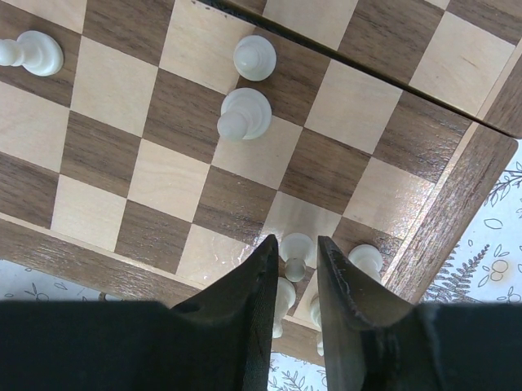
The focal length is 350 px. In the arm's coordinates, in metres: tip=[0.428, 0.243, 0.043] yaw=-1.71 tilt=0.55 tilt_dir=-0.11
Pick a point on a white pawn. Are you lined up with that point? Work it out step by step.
White pawn: at (33, 52)
Spot straight below the gripper: (299, 233)
Error right in the picture ~ -0.096 m
Error up in the picture ~ 0.076 m
Picture right, in the arm's axes = (cos(yaw), sin(yaw)) = (cos(-1.71), sin(-1.71)) = (-0.139, -0.990)
Picture up, in the arm's axes = (-sin(yaw), cos(yaw)) = (0.990, -0.139)
Move = error right * picture right + error up * picture up = -0.096 * (-0.139, -0.990) + 0.076 * (0.990, -0.139) = (0.089, 0.084) m
Goal = tip + move = (0.428, 0.243) + (0.089, 0.084) = (0.517, 0.327) m
Distance to move = sqrt(0.089**2 + 0.084**2) = 0.122 m
Lined up (within 0.02 m)? 0.122 >= 0.02, so no
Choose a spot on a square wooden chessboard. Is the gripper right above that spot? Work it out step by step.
Square wooden chessboard: at (105, 195)
Spot straight below the gripper: (299, 233)
Error right in the picture ~ -0.086 m
Error up in the picture ~ 0.018 m
Picture right, in the arm's axes = (cos(yaw), sin(yaw)) = (cos(-1.71), sin(-1.71)) = (-0.139, -0.990)
Picture up, in the arm's axes = (-sin(yaw), cos(yaw)) = (0.990, -0.139)
Move = error right * picture right + error up * picture up = -0.086 * (-0.139, -0.990) + 0.018 * (0.990, -0.139) = (0.030, 0.083) m
Goal = tip + move = (0.428, 0.243) + (0.030, 0.083) = (0.458, 0.326) m
Distance to move = sqrt(0.030**2 + 0.083**2) = 0.088 m
Lined up (within 0.02 m)? 0.088 >= 0.02, so no
